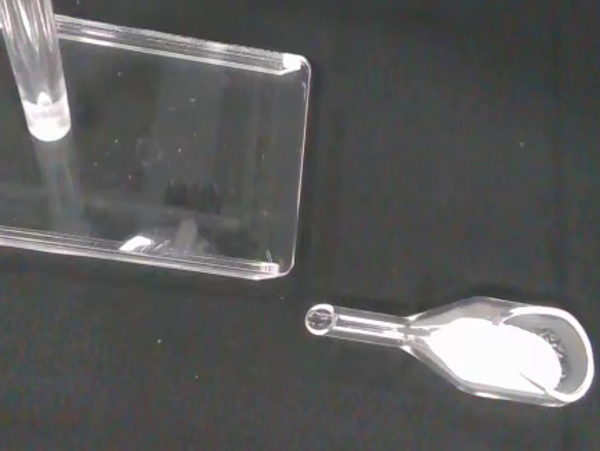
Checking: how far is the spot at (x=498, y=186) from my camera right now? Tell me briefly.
Measured from the camera, the spot at (x=498, y=186) is 13.8 inches away.
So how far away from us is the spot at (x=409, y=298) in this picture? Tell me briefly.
The depth of the spot at (x=409, y=298) is 12.9 inches.
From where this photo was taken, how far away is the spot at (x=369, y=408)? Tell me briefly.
Relative to the camera, the spot at (x=369, y=408) sits at a depth of 12.2 inches.
